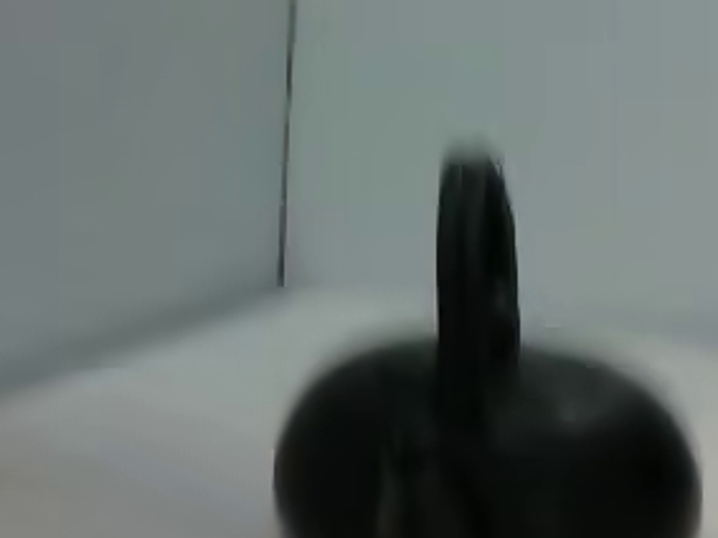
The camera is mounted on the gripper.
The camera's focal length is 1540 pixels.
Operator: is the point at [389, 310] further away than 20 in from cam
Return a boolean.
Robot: true
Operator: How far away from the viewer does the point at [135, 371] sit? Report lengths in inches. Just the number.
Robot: 31
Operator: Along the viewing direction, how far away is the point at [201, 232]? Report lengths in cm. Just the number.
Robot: 89
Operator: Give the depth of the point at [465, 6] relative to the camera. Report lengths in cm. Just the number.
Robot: 92
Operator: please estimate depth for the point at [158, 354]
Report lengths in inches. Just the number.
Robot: 33
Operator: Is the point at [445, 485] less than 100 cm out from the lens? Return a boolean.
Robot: true
